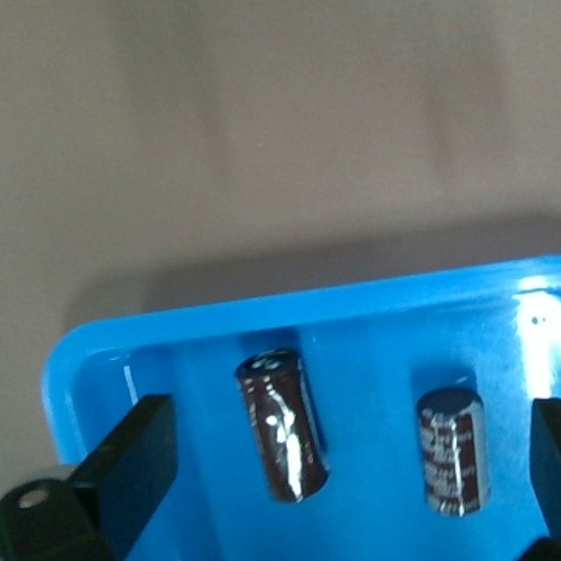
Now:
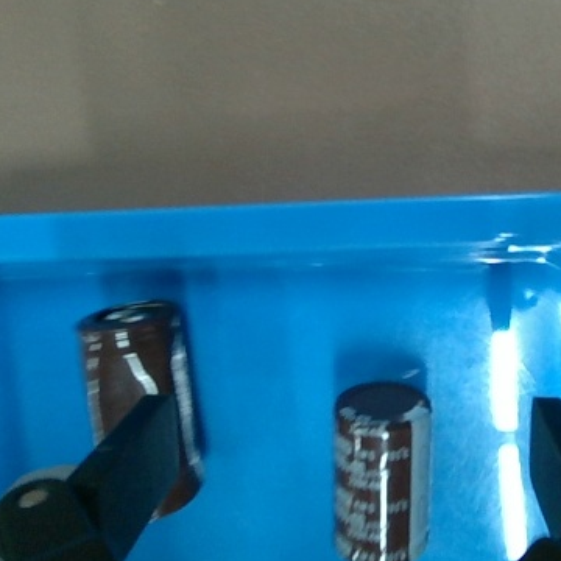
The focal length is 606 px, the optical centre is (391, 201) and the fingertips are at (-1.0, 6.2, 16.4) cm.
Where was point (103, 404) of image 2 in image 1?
[261, 428]
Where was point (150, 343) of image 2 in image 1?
[286, 383]
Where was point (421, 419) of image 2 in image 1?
[477, 412]
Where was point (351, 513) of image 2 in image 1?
[437, 479]
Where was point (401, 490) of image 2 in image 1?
[469, 460]
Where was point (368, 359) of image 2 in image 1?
[434, 373]
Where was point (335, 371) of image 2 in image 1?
[412, 384]
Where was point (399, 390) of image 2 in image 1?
[459, 392]
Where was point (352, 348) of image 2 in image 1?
[422, 366]
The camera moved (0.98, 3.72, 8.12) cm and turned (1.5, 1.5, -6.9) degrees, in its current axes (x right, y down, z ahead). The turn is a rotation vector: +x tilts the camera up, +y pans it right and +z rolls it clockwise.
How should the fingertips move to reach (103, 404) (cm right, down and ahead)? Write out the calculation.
In image 1: (261, 428)
Lens distortion: small
Without the rotation = (261, 428) rotated by (-1.5, -1.5, 6.9) degrees = (215, 429)
Shift in x = 215 - 103 = 112 px
Pixels from centre = 215 - 391 = -176 px
Depth = (focal length * move right - pixels from centre * move ahead) / shift = (606 * 0.98 - (-176) * 8.12) / 112 = (593.88 - (-1429.12)) / 112 = 2023 / 112 = 18.1 cm
Right of the camera = (x - centre x) * depth / focal length = (103 - 391) * 18.1 / 606 = -8.6 cm
Down from the camera = (y - centre y) * depth / focal length = (404 - 201) * 18.1 / 606 = 6.1 cm
From the fingertips = (right, down, depth) - fingertips = (-8.6, 6.1, 18.1) - (-1.0, 6.2, 16.4) = (-7.6, -0.1, 1.7) cm
Would closing now pinch that exact spot? no
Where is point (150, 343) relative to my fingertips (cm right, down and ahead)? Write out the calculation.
In image 1: (286, 383)
Lens distortion: small
Without the rotation = (286, 383) rotated by (-1.5, -1.5, 6.9) degrees = (246, 386)
Shift in x = 246 - 150 = 96 px
Pixels from centre = 246 - 391 = -145 px
Depth = (focal length * move right - pixels from centre * move ahead) / shift = (606 * 0.98 - (-145) * 8.12) / 96 = (593.88 - (-1177.4)) / 96 = 1771.28 / 96 = 18.5 cm
Right of the camera = (x - centre x) * depth / focal length = (150 - 391) * 18.5 / 606 = -7.4 cm
Down from the camera = (y - centre y) * depth / focal length = (343 - 201) * 18.5 / 606 = 4.3 cm
From the fingertips = (right, down, depth) - fingertips = (-7.4, 4.3, 18.5) - (-1.0, 6.2, 16.4) = (-6.4, -1.9, 2.1) cm
Would closing now pinch that exact spot? no
